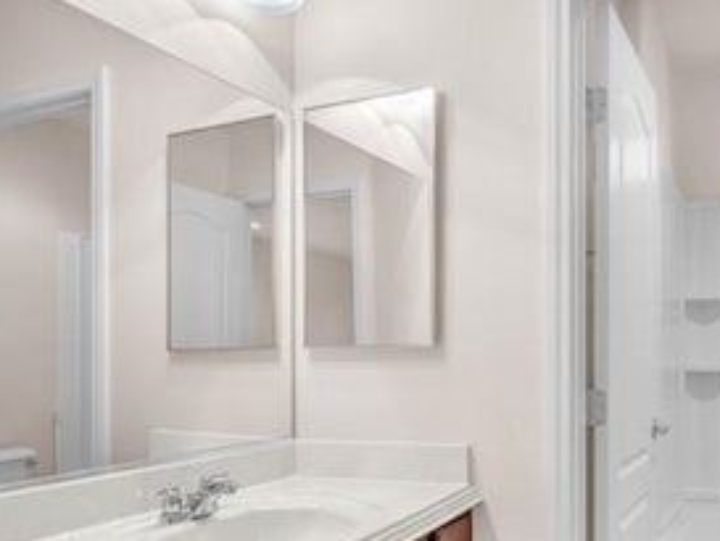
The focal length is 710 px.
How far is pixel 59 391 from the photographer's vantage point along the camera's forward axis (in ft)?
4.95

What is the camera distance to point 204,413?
1838 mm

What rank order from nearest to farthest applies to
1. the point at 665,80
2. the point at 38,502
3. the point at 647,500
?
1. the point at 38,502
2. the point at 647,500
3. the point at 665,80

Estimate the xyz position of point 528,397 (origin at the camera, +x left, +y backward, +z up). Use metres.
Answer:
(-0.43, -1.72, -0.32)

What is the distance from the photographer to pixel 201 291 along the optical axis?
1.90 meters

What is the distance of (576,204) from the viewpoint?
5.68 feet

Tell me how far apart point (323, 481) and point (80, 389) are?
0.69 metres

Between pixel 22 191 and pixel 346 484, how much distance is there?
39.9 inches

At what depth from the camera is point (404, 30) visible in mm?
2029

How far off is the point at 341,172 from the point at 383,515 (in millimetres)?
1016

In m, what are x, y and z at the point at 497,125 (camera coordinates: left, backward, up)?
(-0.36, -1.84, 0.36)

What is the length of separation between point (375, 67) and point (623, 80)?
0.69 meters

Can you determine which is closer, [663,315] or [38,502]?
[38,502]

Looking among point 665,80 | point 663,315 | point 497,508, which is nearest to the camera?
point 497,508

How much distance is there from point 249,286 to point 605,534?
1.16 m

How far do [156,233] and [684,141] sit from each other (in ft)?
9.21

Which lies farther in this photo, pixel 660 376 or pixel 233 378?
pixel 660 376

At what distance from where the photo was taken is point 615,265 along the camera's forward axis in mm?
1820

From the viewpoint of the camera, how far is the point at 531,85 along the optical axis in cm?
180

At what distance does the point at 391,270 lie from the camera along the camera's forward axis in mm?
1966

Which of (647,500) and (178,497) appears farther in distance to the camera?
(647,500)

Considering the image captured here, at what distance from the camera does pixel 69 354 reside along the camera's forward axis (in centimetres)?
154

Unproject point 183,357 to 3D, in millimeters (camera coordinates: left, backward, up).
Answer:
(423, -1830, -224)
